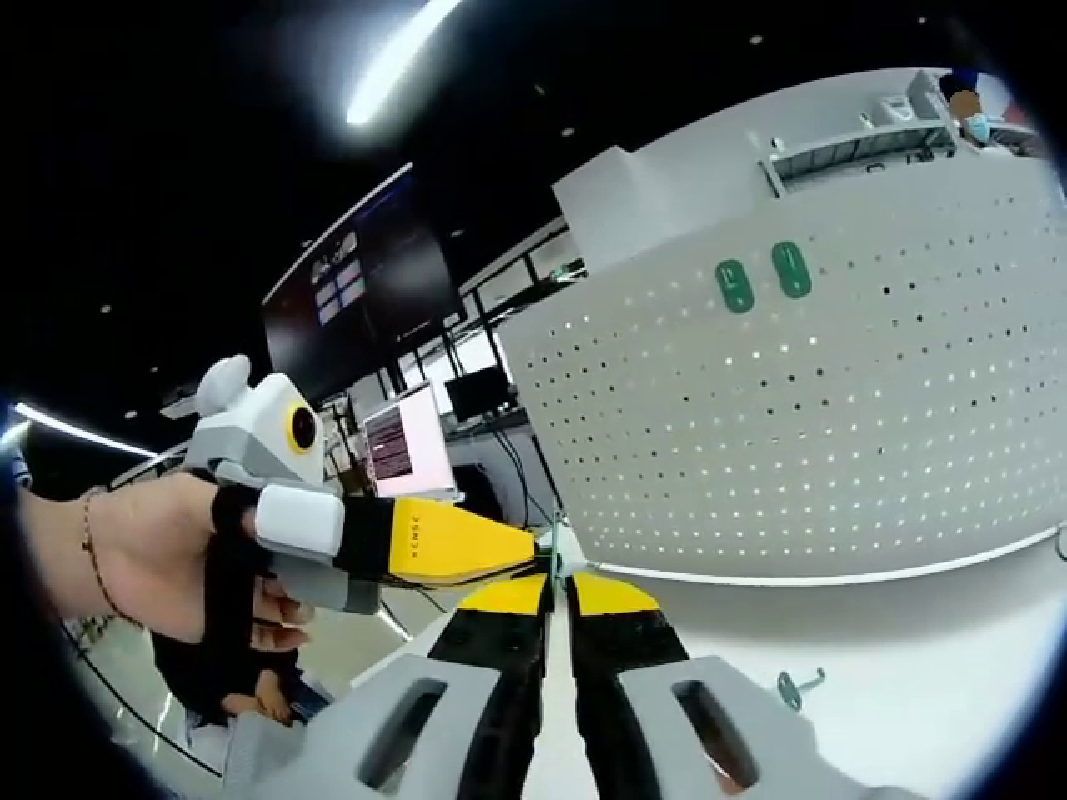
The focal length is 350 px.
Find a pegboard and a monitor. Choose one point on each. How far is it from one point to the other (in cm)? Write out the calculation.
Pegboard: pixel (697, 445), depth ~ 32.1 cm
Monitor: pixel (479, 392), depth ~ 297.5 cm
Gap in the image plane ~ 80.3 cm
Depth gap = 297.5 - 32.1 = 265.4 cm
Distance = sqrt(gap in the image plane**2 + depth gap**2) = sqrt(80.3**2 + 265.4**2) = 277.3 cm
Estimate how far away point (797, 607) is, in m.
0.25
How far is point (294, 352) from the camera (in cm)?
68.1
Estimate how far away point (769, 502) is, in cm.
28.6
